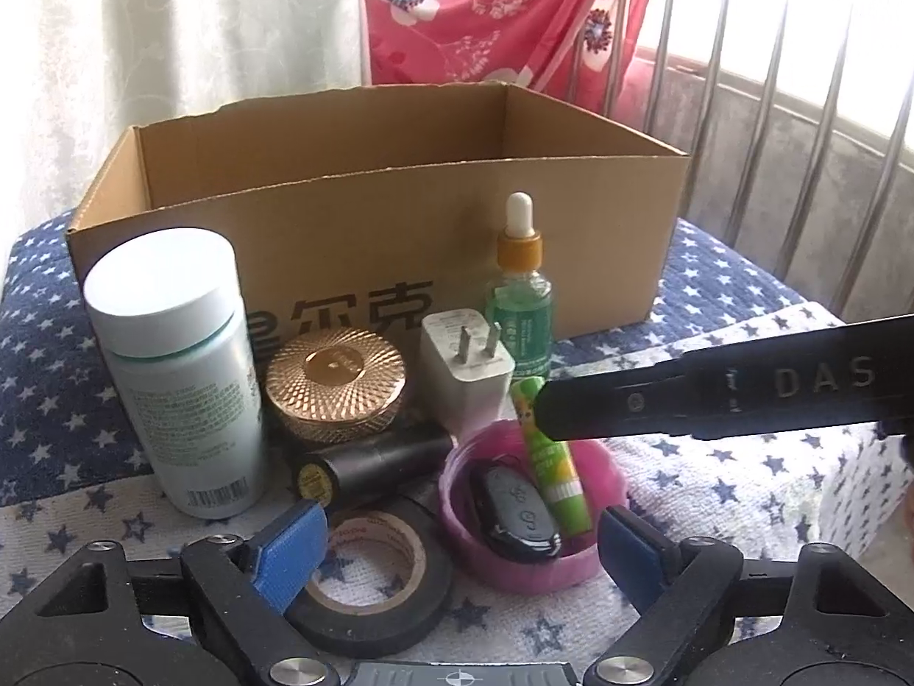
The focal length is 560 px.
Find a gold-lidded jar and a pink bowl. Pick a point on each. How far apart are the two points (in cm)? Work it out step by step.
Gold-lidded jar: at (335, 384), depth ≈ 19.4 cm
Pink bowl: at (499, 441), depth ≈ 21.1 cm
Offset across the image ≈ 6.3 cm
Depth offset = 21.1 - 19.4 = 1.7 cm
Distance = √(offset across the image² + depth offset²) = √(6.3² + 1.7²) = 6.5 cm
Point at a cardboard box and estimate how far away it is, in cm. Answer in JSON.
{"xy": [360, 208], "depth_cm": 19.7}
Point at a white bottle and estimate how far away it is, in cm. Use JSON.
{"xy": [164, 301], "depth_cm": 13.0}
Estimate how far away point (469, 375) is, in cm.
19.9
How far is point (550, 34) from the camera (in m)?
1.067
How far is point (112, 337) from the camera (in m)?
0.129
